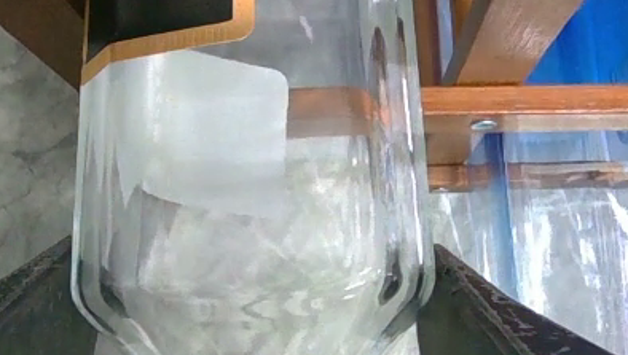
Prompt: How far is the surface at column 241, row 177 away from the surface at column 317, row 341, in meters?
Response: 0.031m

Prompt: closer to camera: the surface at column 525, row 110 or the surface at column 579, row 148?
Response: The nearer one is the surface at column 525, row 110.

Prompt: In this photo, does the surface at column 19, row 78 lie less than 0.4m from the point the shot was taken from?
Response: yes

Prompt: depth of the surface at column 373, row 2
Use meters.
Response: The camera is 0.127m from the surface at column 373, row 2.

